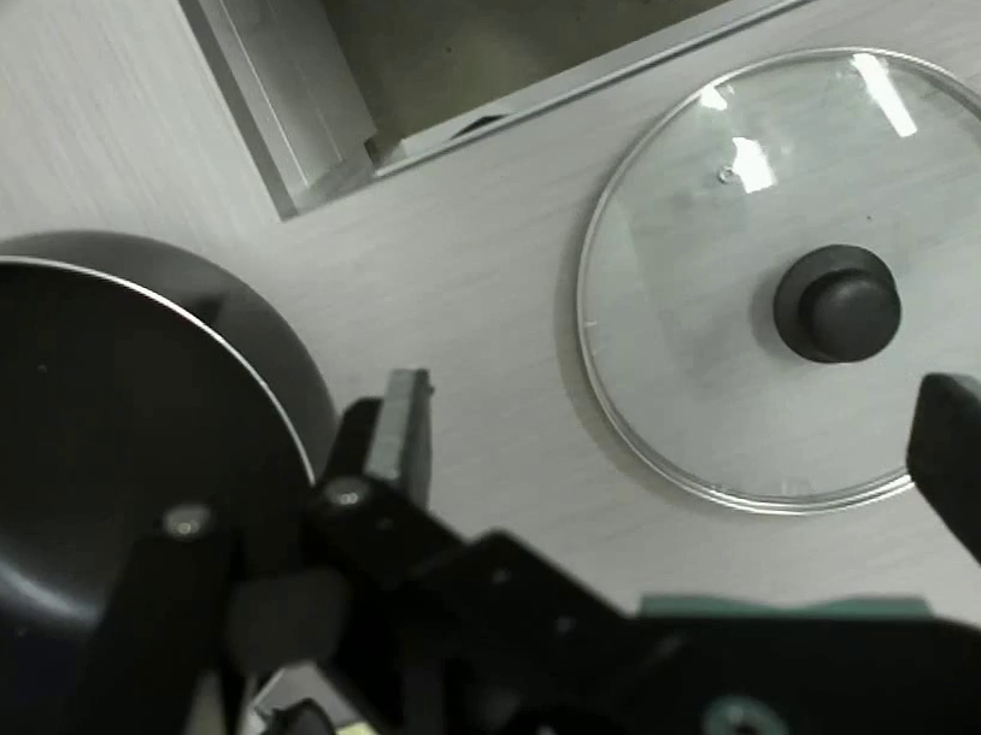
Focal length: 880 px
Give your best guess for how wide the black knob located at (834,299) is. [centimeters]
About 6.0 cm, judging by the image.
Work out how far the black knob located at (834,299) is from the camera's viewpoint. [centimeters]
I'd estimate 43.5 cm.
